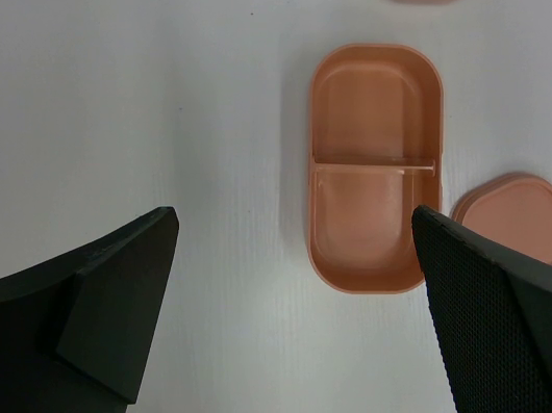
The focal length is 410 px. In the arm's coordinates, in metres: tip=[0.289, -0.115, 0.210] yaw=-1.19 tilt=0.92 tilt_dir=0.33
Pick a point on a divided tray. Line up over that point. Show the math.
Divided tray: at (375, 169)
Where the gripper would land: (280, 198)
Error right in the picture ≈ 0.075 m
Error up in the picture ≈ 0.024 m
Picture right, in the arm's axes = (cos(yaw), sin(yaw)) = (cos(-1.19), sin(-1.19)) = (0.372, -0.928)
Picture up, in the arm's axes = (-sin(yaw), cos(yaw)) = (0.928, 0.372)
Move = error right × picture right + error up × picture up = 0.075 × (0.372, -0.928) + 0.024 × (0.928, 0.372) = (0.050, -0.061) m
Goal = tip + move = (0.289, -0.115) + (0.050, -0.061) = (0.339, -0.176) m
Length of the move = √(0.050² + (-0.061)²) = 0.079 m
Lined up to begin with (within 0.02 m)? 0.079 ≥ 0.02, so no
